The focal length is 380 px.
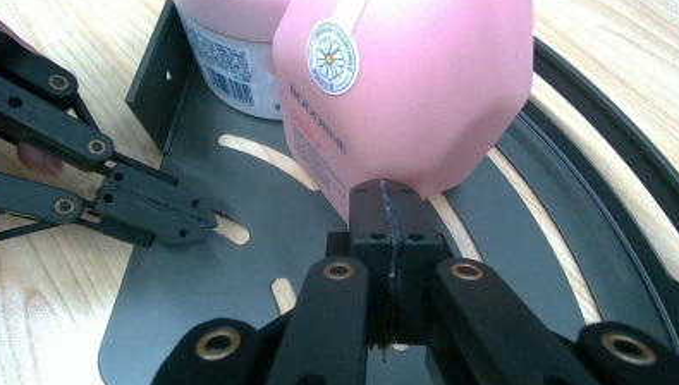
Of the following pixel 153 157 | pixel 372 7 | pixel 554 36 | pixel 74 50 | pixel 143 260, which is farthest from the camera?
pixel 554 36

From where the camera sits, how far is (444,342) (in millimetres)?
71

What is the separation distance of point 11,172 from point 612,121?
26.5cm

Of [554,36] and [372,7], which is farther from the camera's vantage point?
[554,36]

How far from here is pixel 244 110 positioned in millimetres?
183

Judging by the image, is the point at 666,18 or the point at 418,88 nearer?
the point at 418,88

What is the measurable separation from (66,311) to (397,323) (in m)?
0.136

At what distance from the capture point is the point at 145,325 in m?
0.143

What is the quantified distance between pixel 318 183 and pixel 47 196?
93 millimetres

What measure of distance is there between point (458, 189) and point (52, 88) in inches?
6.34

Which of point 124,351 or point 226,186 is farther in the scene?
point 226,186

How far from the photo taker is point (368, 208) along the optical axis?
89mm

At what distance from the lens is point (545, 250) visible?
16.4 cm

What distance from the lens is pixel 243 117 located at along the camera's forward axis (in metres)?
0.188

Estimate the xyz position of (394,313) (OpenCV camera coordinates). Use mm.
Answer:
(12, 26, 80)

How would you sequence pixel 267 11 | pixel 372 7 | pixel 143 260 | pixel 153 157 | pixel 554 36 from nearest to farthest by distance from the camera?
pixel 372 7 → pixel 267 11 → pixel 143 260 → pixel 153 157 → pixel 554 36

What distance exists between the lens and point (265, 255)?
15.8 centimetres

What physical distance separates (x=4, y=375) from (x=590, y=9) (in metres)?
0.354

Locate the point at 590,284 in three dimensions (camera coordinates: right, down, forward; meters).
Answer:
(0.108, 0.039, 0.158)

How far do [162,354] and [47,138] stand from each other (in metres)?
0.085

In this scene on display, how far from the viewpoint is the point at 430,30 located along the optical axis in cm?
8.5

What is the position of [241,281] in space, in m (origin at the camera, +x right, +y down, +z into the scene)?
(-0.040, 0.036, 0.152)

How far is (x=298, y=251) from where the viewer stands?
15.9 centimetres
